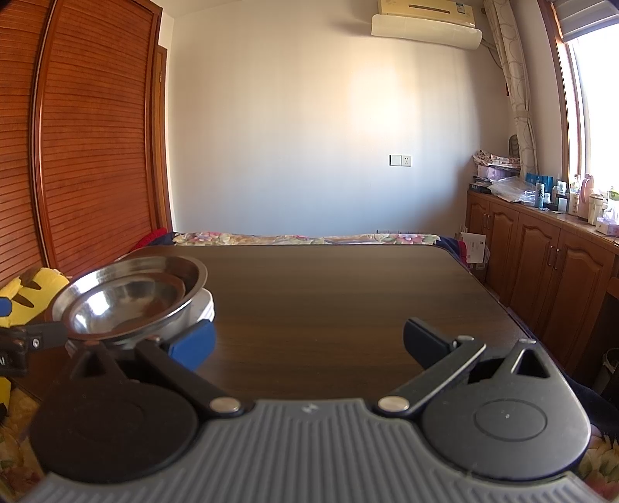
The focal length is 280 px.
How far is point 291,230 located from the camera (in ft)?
7.28

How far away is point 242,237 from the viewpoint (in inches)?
60.56

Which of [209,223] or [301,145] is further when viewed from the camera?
[209,223]

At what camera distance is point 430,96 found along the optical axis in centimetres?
178.2

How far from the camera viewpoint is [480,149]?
1.85 m

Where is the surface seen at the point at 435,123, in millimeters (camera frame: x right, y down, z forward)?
(906, -1002, 1845)

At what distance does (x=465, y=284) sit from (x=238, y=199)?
205.2 centimetres

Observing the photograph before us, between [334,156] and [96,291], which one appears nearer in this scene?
[96,291]

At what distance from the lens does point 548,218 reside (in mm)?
1019

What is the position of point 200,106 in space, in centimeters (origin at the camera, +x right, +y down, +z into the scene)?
(-92.6, -121.7, 195.1)

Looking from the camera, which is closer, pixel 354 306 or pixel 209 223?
pixel 354 306

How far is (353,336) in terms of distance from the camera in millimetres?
268

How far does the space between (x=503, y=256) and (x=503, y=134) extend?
3.580ft

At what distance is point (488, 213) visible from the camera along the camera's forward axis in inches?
65.68

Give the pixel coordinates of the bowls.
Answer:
(130, 296)

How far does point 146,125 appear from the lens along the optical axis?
1.12 m

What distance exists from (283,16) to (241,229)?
182.8cm

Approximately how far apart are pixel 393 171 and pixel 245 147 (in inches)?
44.91
